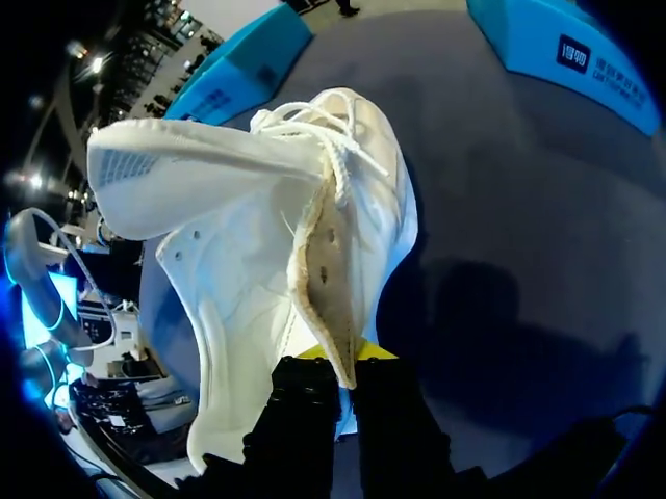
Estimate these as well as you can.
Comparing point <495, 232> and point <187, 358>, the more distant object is point <187, 358>.
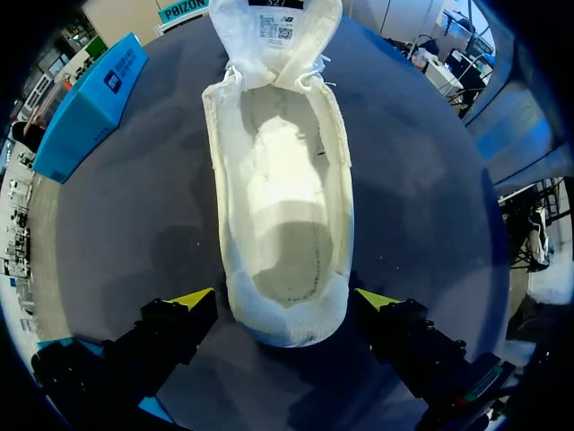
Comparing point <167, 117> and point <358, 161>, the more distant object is point <167, 117>.
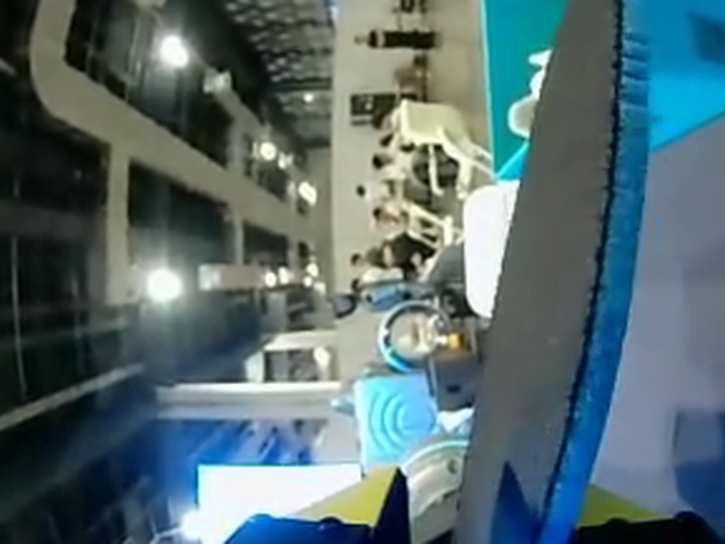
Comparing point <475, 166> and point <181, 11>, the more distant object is point <181, 11>.
